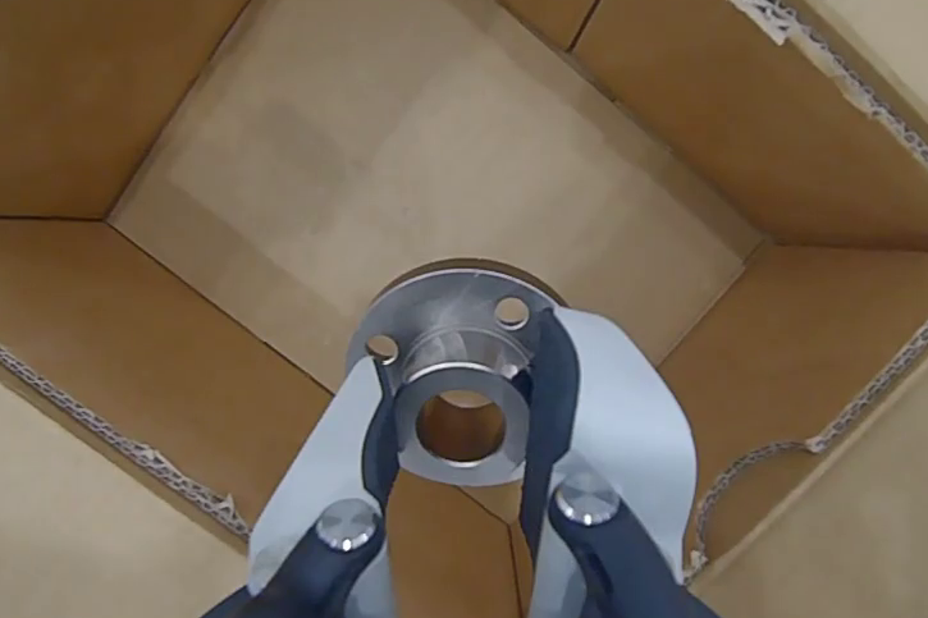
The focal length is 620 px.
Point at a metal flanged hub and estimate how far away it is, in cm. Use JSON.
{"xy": [453, 332], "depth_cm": 12.8}
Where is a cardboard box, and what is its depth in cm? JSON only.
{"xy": [140, 40], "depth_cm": 25.1}
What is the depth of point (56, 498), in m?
0.192
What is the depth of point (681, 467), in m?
0.099
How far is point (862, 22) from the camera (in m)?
0.157
